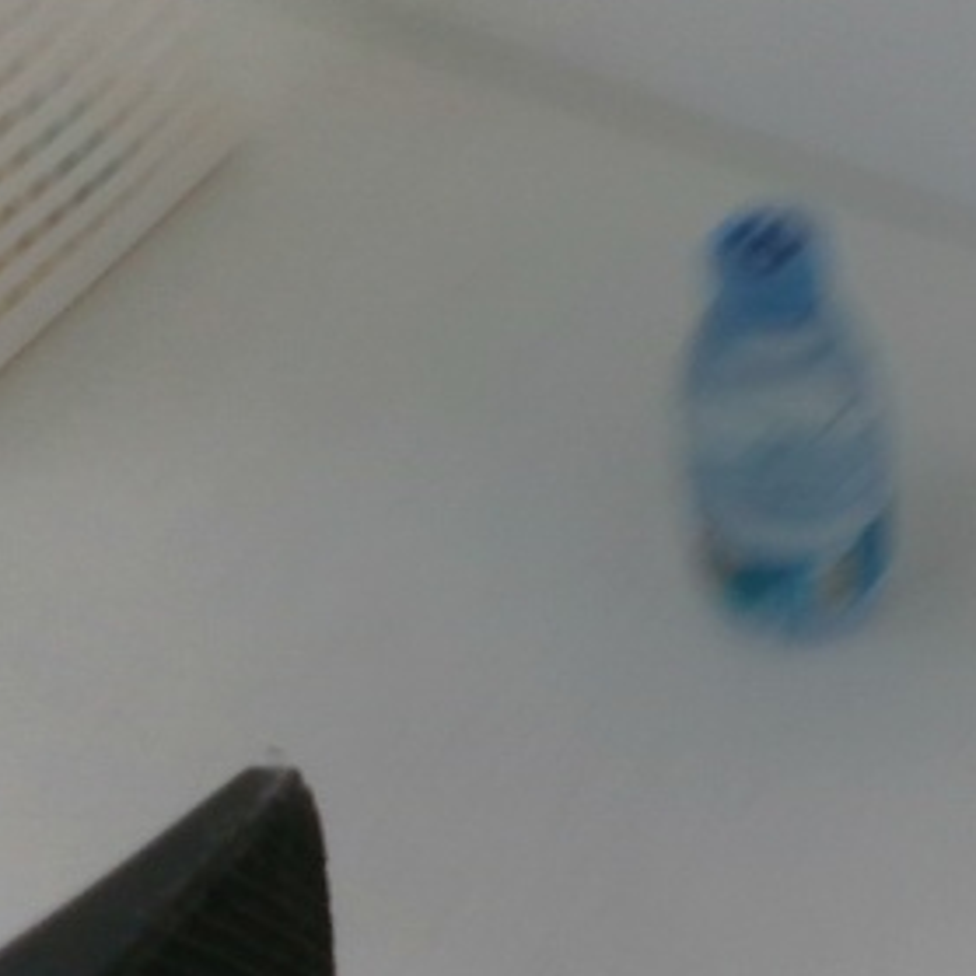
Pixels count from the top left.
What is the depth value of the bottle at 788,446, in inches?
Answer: 18.1 in
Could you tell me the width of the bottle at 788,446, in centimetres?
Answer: 5.9 cm
